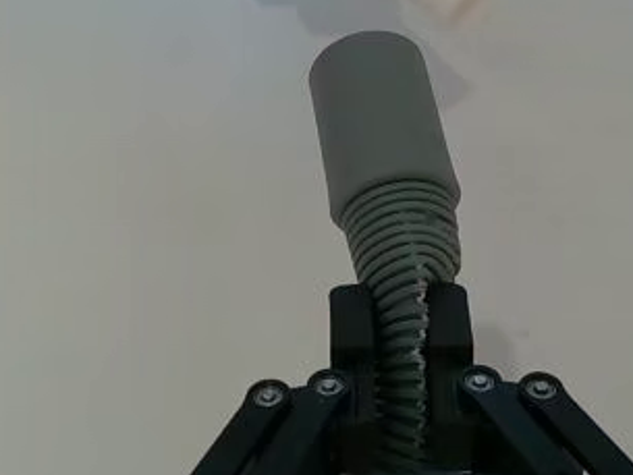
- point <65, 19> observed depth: 357mm
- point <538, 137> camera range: 354mm
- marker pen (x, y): Can't see any marker pen
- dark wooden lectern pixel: Not in this picture
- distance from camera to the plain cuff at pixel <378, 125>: 179mm
